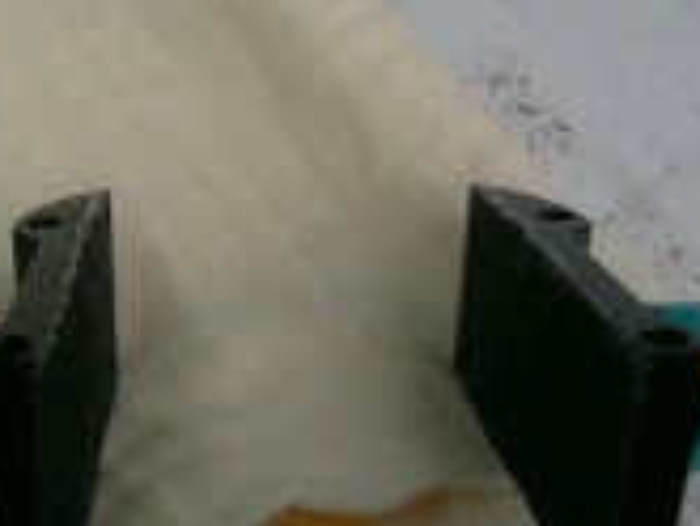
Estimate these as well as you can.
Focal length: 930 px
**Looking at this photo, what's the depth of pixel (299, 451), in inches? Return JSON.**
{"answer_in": 3.8}

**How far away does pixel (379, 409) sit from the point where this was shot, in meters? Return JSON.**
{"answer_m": 0.100}

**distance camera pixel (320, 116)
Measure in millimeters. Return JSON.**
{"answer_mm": 126}

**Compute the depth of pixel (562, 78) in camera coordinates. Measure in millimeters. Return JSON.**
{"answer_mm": 138}

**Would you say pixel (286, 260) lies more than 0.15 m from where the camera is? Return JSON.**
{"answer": false}

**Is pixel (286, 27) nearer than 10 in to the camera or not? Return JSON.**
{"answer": true}

